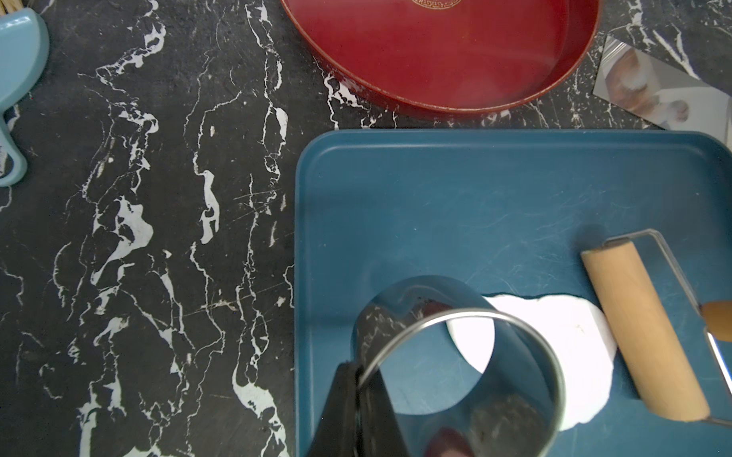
Does pixel 160,231 sit beyond the 90mm mark from the camera? yes
Quick one: depth of pixel 613,165, in mm? A rough figure will do. 238mm
Camera-to-pixel 537,83 range, in mm? A rough figure will do. 248mm
100mm — is pixel 315,108 closer than that to the camera? no
What's the camera's distance to pixel 461,183, in mm? A rough figure will do. 219mm
